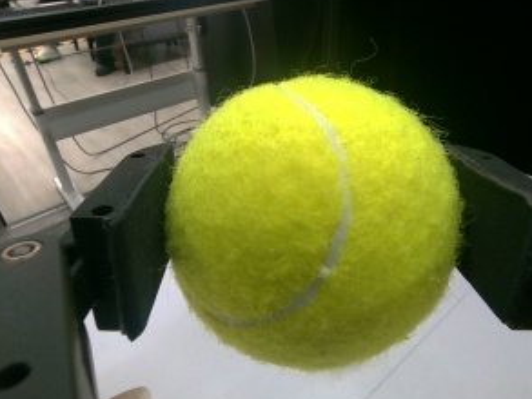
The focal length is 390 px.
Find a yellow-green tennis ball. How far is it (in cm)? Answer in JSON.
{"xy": [315, 202], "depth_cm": 7.7}
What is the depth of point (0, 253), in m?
0.07
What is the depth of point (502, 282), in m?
0.09
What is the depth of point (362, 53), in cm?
153.2
